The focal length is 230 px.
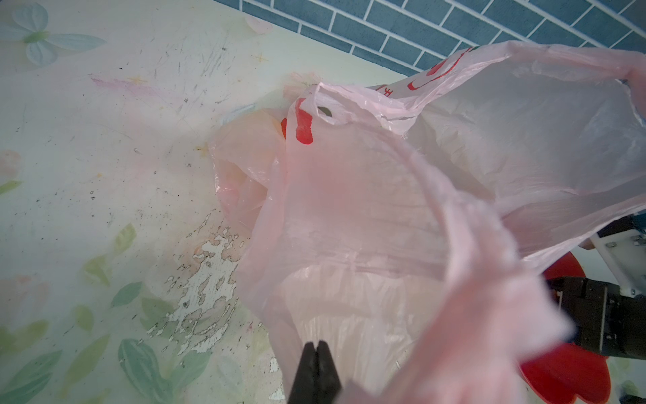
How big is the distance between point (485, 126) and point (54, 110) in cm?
47.0

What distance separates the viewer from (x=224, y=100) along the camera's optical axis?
0.350 m

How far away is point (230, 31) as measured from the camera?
16.69 inches

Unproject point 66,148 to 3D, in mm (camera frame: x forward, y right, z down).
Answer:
(252, -279, -72)

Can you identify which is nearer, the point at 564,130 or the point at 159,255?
the point at 564,130

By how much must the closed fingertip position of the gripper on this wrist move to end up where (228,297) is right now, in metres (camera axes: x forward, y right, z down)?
(0.145, -0.092, 0.030)

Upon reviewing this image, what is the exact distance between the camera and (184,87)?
338mm

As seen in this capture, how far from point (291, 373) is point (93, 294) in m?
0.212

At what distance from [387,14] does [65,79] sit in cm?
56.3

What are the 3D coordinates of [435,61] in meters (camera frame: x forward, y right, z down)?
(0.559, 0.298, -0.359)

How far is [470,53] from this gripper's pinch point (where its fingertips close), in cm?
20.5

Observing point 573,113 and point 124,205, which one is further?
point 124,205

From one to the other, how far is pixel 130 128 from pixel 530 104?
1.374 ft

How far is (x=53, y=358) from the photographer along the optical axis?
0.603ft

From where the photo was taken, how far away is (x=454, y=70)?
158 mm

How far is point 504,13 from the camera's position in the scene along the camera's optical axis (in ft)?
1.555

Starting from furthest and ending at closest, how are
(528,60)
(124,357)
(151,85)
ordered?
(151,85) > (124,357) > (528,60)

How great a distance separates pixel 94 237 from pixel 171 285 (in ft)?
0.291

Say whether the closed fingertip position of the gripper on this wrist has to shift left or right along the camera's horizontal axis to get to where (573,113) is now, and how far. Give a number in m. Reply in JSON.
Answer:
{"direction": "right", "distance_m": 0.191}

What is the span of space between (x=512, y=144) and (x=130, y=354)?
38.6 cm

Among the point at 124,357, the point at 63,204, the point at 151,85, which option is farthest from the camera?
the point at 151,85

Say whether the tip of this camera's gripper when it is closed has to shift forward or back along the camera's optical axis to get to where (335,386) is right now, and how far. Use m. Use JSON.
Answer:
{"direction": "back", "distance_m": 0.027}

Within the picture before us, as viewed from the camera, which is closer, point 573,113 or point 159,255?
point 573,113

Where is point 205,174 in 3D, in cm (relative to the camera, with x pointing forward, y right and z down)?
(28.9, -14.1, -5.0)

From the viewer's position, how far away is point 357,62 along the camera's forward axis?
50.8cm

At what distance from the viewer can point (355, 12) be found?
18.90 inches

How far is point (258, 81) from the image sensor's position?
15.36 inches
